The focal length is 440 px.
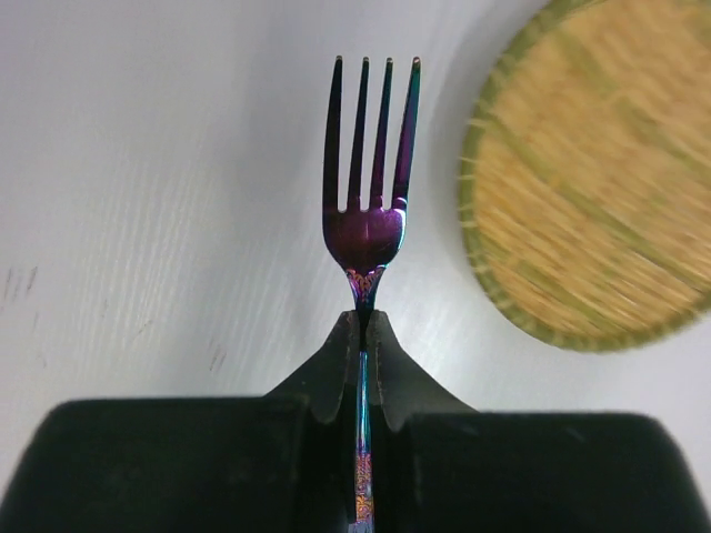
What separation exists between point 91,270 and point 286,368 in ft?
0.331

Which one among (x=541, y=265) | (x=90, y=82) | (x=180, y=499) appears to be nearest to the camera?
(x=180, y=499)

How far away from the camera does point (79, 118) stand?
0.179 meters

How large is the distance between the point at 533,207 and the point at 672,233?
0.083m

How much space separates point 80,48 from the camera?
0.566 feet

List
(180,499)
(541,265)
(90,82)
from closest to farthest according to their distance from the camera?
1. (180,499)
2. (90,82)
3. (541,265)

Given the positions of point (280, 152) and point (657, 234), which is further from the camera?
point (657, 234)

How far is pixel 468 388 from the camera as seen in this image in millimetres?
240

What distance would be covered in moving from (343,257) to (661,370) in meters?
0.235

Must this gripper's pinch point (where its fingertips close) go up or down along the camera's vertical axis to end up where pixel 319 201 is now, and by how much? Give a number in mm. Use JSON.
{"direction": "up", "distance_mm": 50}

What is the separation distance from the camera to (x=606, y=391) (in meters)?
0.256

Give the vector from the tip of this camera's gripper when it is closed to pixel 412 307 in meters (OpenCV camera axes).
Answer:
(0.025, 0.001, 0.074)

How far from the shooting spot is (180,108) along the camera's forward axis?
183 millimetres

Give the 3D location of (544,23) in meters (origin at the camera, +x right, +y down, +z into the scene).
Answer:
(0.077, -0.102, 0.180)

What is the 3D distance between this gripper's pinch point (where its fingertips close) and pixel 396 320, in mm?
76

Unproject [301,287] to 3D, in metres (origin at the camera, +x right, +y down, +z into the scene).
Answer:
(-0.029, 0.010, 0.211)

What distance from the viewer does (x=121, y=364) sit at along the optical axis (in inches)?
8.16

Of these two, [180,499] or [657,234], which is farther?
[657,234]

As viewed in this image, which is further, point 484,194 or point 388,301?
point 388,301

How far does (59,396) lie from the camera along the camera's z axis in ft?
0.678

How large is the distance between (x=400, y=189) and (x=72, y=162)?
145 millimetres

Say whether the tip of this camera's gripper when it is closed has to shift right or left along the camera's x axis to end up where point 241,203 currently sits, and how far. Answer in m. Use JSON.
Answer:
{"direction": "left", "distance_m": 0.055}

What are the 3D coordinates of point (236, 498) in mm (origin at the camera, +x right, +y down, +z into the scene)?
(-9, 16, 30)

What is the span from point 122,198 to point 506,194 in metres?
0.172

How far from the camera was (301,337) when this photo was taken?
8.57 inches

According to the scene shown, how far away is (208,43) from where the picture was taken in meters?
0.179

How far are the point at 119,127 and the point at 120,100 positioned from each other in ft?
0.035
